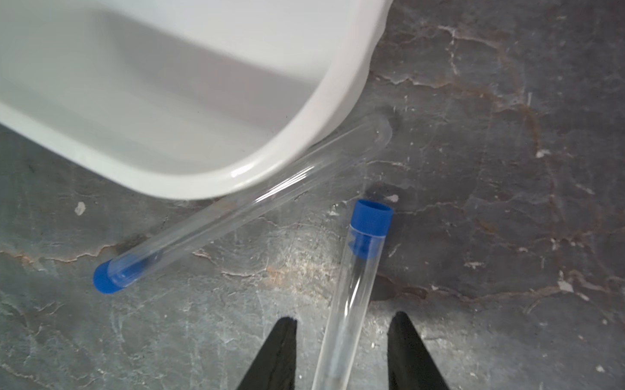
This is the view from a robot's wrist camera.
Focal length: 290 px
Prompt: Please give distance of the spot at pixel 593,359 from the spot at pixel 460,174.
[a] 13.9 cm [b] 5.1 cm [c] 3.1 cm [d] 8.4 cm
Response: [d]

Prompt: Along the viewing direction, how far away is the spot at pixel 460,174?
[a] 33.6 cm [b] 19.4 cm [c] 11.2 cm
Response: [c]

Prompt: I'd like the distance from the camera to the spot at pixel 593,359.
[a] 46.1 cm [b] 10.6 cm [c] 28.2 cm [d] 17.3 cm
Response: [b]

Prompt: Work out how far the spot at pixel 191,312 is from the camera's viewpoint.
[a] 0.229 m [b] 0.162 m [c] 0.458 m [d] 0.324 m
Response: [b]

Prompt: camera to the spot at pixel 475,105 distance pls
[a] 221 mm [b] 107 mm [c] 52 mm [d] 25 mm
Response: [b]

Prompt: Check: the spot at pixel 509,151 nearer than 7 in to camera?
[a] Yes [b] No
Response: [a]

